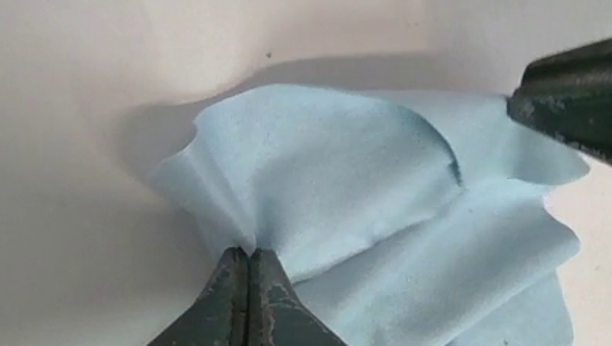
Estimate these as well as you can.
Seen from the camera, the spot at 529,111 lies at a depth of 0.157m.
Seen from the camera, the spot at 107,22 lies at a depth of 0.134m.
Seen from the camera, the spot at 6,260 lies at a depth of 0.127m.
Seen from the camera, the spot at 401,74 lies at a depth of 0.175m.
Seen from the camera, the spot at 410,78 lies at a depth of 0.176m.
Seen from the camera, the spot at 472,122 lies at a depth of 0.170m.
